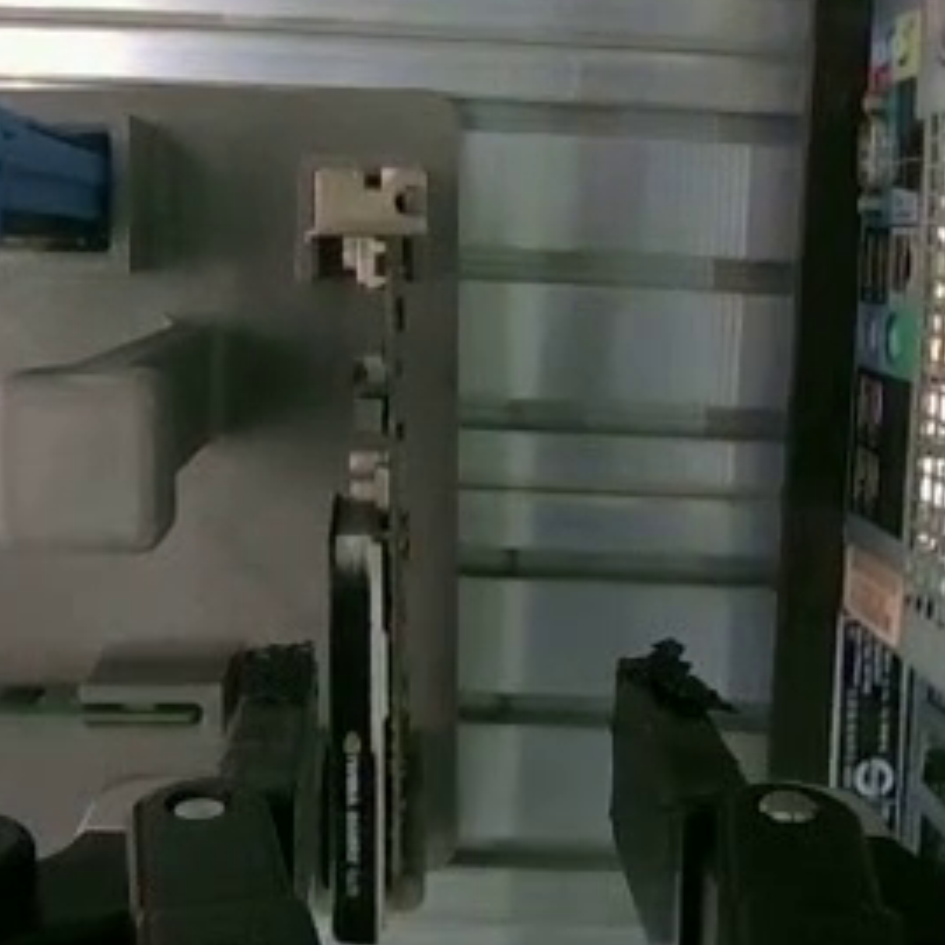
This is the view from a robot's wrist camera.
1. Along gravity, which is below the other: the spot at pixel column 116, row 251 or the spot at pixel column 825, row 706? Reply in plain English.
The one that's lower is the spot at pixel column 825, row 706.
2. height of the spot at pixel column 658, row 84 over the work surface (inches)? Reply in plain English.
The spot at pixel column 658, row 84 is 0.0 inches above the work surface.
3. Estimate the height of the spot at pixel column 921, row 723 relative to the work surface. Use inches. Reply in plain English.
Relative to the work surface, the height of the spot at pixel column 921, row 723 is 0.9 inches.
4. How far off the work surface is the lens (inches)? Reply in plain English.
The camera is 14.5 inches above the work surface.
